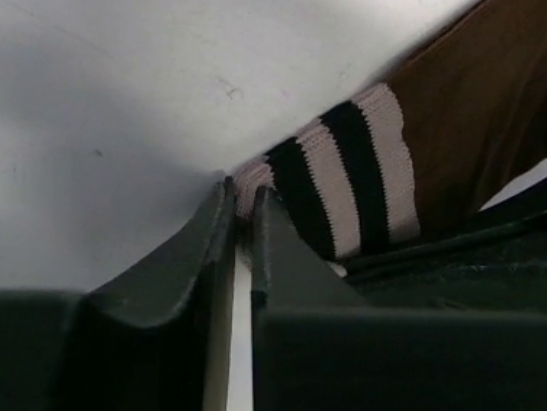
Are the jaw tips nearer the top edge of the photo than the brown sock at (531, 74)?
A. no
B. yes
A

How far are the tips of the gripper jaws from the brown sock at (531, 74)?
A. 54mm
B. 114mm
B

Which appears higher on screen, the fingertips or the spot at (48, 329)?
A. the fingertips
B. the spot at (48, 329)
A

